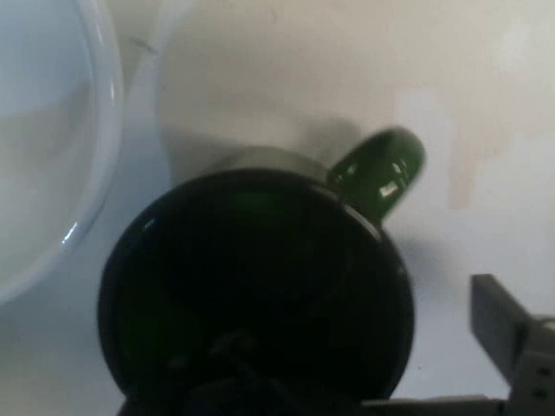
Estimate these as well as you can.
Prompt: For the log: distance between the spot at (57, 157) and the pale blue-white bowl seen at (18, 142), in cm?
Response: Best guess: 1.5 centimetres.

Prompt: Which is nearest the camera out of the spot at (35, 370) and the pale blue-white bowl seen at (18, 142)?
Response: The nearer one is the pale blue-white bowl seen at (18, 142).

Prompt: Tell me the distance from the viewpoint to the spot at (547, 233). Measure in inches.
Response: It's 9.2 inches away.

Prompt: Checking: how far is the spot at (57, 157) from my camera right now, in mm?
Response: 220 millimetres.

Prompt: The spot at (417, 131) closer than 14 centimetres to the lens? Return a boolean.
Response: False

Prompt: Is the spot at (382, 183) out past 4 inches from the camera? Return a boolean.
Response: True

